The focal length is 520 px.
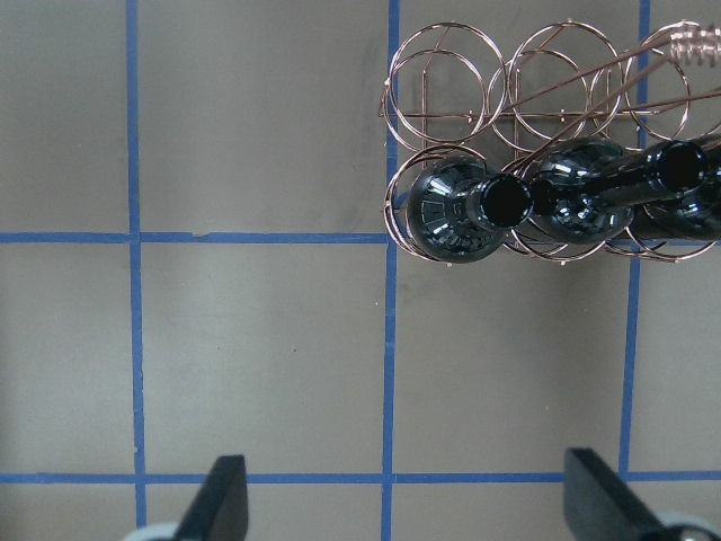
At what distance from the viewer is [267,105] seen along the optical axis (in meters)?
0.484

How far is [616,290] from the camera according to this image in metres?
0.505

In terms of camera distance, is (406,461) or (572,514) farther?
(406,461)

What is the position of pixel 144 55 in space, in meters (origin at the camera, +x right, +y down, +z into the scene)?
(-0.205, -0.195, 0.478)

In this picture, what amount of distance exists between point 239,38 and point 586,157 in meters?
0.328

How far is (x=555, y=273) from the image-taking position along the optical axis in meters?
0.503

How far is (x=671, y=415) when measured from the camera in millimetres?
517

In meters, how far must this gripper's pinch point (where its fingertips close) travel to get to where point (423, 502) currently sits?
0.403

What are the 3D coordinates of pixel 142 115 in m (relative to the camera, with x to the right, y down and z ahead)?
(-0.209, -0.141, 0.483)

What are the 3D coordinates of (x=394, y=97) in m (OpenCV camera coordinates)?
(0.026, -0.158, 0.485)

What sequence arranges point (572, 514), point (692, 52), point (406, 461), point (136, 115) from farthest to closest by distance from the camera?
point (406, 461) → point (136, 115) → point (692, 52) → point (572, 514)

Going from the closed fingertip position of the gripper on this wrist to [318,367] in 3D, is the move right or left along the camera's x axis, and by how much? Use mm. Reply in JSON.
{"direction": "left", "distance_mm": 59}

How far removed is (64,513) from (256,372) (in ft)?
0.789

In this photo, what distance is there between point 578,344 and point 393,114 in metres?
0.285

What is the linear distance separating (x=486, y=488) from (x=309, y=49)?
458 mm

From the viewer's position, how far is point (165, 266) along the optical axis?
19.50 inches

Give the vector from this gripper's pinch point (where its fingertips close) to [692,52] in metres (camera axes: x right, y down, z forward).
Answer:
(0.103, -0.135, 0.022)

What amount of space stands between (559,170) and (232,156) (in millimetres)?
296

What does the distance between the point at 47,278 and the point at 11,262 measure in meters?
0.037

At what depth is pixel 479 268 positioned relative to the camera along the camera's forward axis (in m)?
0.501

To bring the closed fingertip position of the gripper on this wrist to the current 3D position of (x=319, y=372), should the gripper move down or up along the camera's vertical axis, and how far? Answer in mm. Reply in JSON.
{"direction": "down", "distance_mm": 43}

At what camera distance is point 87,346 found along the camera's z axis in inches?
19.69

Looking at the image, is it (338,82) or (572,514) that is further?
(338,82)

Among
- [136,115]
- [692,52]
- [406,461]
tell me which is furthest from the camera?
[406,461]

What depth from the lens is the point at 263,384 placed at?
1.663 feet

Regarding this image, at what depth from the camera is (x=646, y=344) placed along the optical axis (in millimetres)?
510
